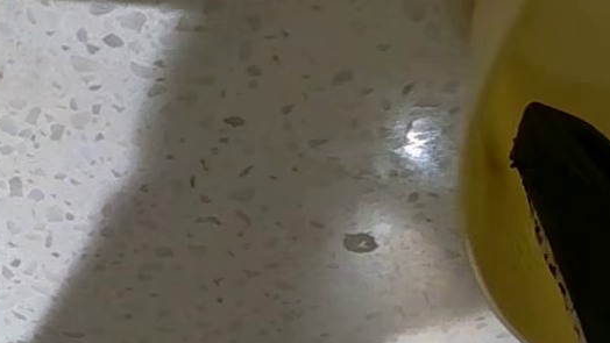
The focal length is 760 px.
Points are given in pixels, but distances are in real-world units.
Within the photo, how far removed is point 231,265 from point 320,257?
0.073ft

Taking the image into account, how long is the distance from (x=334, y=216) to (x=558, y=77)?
5.8 cm

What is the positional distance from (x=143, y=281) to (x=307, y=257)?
0.043 metres

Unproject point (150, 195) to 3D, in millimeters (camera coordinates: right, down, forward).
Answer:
(-36, 6, 177)

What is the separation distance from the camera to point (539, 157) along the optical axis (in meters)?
0.125

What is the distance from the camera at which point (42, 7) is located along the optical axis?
143mm

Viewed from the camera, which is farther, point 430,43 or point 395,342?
point 395,342

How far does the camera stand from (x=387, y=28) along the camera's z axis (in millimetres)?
154

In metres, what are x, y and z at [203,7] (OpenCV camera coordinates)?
(-0.020, -0.032, 0.147)

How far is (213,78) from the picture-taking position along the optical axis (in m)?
0.158

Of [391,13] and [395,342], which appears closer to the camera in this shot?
[391,13]

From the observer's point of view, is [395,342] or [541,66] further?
[395,342]

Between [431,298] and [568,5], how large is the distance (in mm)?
88

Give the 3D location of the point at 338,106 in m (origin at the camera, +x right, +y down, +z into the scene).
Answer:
(0.007, -0.014, 0.165)

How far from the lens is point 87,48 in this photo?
0.150m

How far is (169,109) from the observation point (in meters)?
0.162

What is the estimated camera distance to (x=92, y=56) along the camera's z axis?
0.151m

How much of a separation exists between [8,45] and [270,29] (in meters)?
0.054

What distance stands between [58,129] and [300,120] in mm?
53

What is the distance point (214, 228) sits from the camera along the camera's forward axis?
0.606ft

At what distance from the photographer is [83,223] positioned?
181 millimetres
